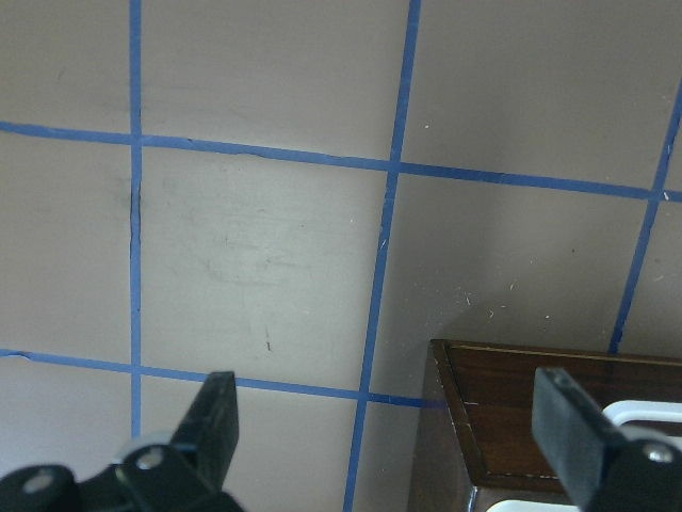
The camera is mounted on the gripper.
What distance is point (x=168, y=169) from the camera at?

roughly 18.3 in

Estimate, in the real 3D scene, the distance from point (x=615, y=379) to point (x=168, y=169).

roughly 17.7 in

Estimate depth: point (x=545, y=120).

roughly 17.3 in

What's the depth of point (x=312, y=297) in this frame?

roughly 19.3 in

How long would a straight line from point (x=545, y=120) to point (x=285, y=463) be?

roughly 17.1 in

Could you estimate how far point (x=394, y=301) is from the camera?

roughly 19.2 in

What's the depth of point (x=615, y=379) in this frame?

roughly 17.5 in

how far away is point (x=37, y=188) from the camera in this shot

roughly 18.7 in

